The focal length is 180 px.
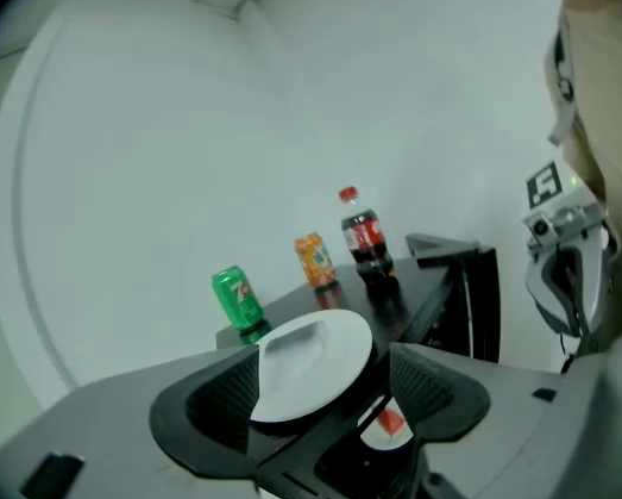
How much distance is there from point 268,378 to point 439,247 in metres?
0.391

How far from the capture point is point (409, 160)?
539 millimetres

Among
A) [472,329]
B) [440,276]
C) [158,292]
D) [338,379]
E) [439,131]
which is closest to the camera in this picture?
[338,379]

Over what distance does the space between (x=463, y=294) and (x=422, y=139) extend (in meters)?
0.532

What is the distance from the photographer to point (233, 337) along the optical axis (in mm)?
296

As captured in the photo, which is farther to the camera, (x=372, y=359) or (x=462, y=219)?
(x=462, y=219)

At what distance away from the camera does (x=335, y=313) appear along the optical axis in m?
0.211

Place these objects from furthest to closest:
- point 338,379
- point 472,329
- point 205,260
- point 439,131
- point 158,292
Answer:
1. point 439,131
2. point 205,260
3. point 158,292
4. point 472,329
5. point 338,379

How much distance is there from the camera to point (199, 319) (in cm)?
33.8

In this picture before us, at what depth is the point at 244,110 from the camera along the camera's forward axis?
523 mm

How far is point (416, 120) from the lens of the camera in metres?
0.487

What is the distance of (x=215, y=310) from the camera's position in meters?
0.363

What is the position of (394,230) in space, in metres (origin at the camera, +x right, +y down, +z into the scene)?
(0.312, -0.075, 0.633)

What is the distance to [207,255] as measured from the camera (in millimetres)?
384

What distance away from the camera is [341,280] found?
37.5 centimetres

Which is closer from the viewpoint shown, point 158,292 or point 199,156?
point 158,292

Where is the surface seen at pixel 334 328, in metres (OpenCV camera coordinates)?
(0.026, 0.088, 0.188)

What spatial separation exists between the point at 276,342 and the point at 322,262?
20.1cm

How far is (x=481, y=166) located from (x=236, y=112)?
816 millimetres

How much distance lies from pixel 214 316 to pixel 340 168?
0.654m

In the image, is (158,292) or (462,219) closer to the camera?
(158,292)

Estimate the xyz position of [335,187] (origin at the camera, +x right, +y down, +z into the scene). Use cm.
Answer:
(9.7, -24.9, 69.7)

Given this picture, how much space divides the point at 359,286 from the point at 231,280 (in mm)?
224
